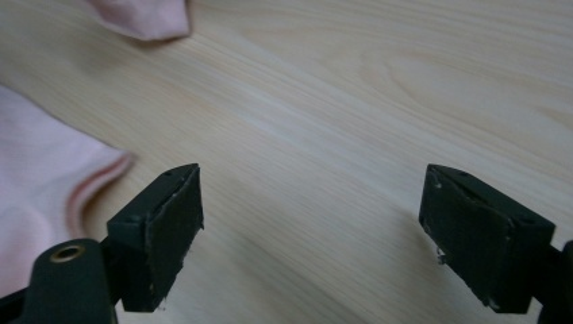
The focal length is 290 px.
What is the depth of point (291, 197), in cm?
12.2
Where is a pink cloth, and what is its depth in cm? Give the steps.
Position in the image: (146, 19)
Endpoints: (96, 20), (188, 20)
Apparent size = 188 - 96 = 92 px
True size: about 6.0 cm
Distance from the camera = focal length * true size / apparent size = 290 * 6.0 / 92 = 18.9 cm
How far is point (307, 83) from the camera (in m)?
0.15
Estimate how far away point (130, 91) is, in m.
0.17
